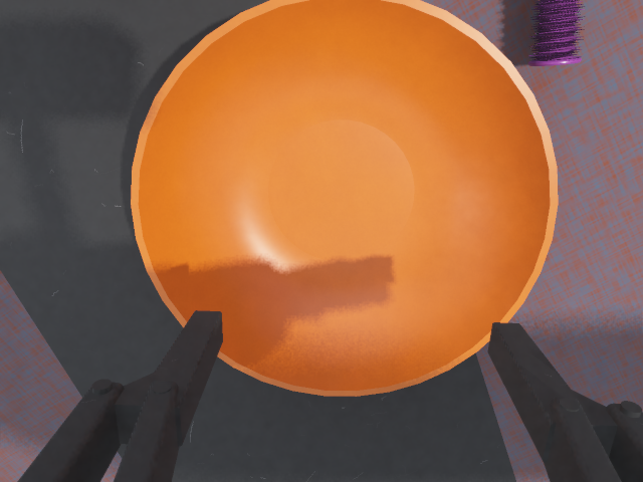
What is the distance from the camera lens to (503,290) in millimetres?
216

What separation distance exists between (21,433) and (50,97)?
0.651 ft

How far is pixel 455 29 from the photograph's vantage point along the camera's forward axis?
174 millimetres

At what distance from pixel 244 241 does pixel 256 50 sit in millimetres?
88

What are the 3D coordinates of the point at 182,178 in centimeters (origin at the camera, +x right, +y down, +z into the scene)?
(-5.9, -2.7, 21.5)

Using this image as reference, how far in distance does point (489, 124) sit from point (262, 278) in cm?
12.3

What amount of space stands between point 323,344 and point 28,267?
156 mm

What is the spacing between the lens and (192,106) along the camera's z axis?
20.0 cm

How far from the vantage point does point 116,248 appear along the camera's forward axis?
25.5 centimetres

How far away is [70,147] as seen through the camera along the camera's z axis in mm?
237

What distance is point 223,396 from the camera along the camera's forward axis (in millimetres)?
284

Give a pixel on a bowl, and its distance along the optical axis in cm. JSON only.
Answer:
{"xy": [345, 192], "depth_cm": 23.7}

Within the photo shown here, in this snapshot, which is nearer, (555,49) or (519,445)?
(555,49)

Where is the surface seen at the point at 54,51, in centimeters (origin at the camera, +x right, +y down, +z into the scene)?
(-11.7, -8.3, 22.2)

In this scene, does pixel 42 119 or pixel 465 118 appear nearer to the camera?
pixel 465 118

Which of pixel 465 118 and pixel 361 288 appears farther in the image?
pixel 361 288

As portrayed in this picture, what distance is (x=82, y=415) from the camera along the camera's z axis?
11.7 centimetres

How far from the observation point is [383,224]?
24.2 centimetres
